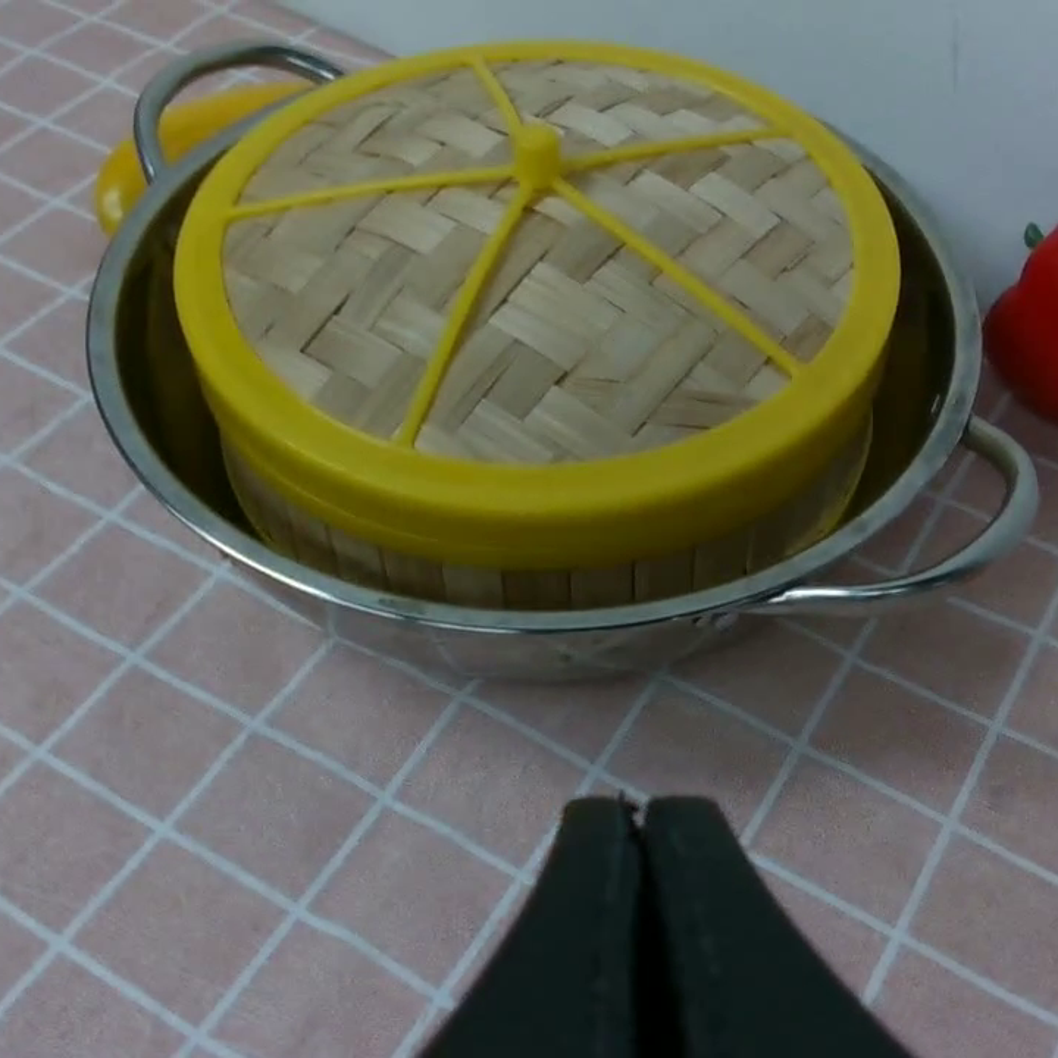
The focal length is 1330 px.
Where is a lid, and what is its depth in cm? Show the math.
Pixel: (538, 354)
Edges: (178, 305), (894, 305)
Apparent size = 894 - 178 = 716 px
Physical size ≈ 21.4 cm
Distance from the camera = focal length × physical size / apparent size = 1330 × 21.4 / 716 = 39.8 cm
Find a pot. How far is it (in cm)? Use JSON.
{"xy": [512, 644], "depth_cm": 35.6}
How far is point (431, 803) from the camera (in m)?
0.395
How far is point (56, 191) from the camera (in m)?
0.601
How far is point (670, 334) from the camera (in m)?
0.383
